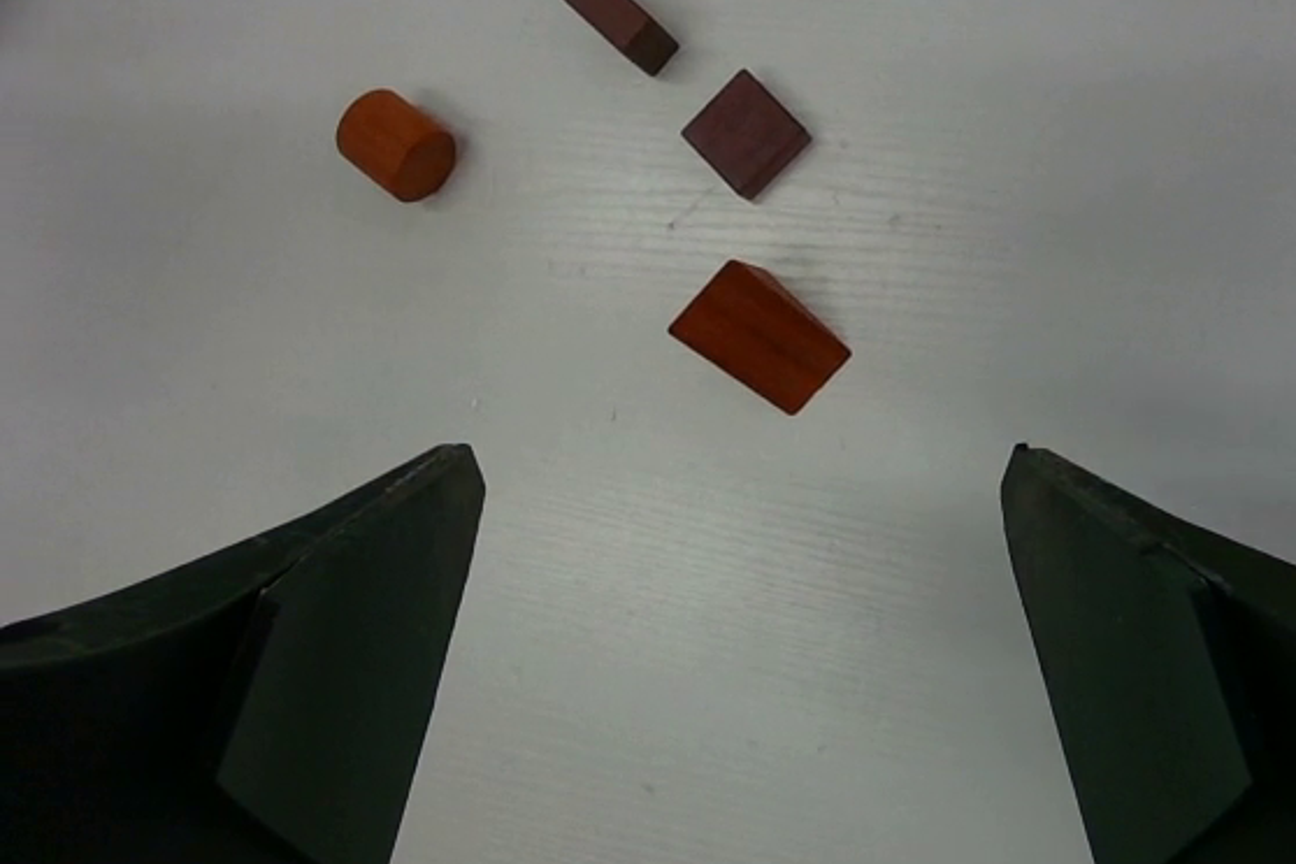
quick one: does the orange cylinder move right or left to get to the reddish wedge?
right
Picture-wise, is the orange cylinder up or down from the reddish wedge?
up
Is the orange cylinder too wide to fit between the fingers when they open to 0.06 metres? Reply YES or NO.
NO.
